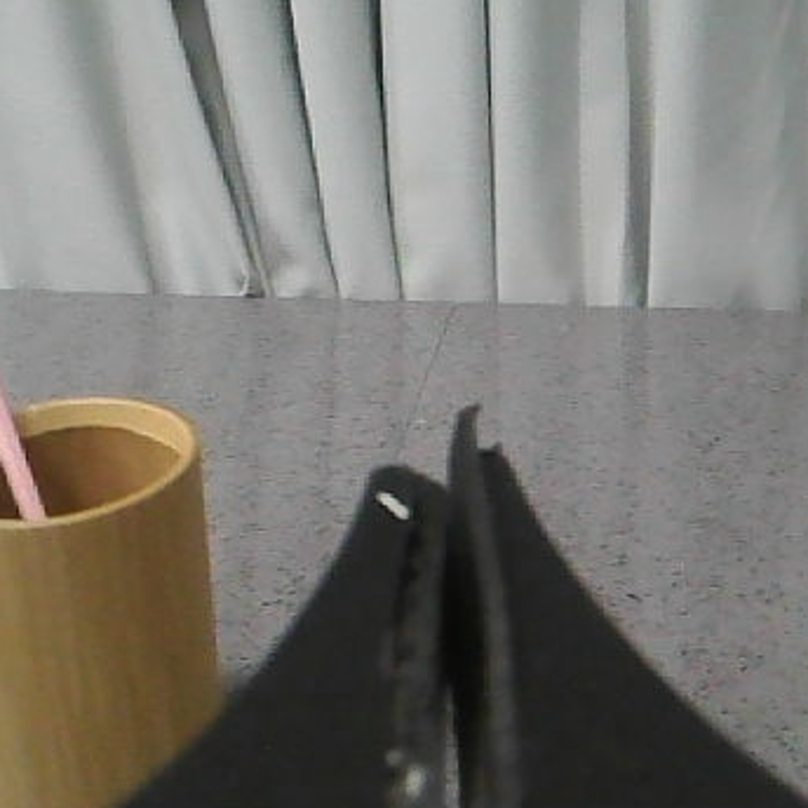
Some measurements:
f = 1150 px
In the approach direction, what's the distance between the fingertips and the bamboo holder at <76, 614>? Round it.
Roughly 0.17 m
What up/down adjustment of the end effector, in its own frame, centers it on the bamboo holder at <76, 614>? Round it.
Down: 0.14 m
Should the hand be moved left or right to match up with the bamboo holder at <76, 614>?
Left
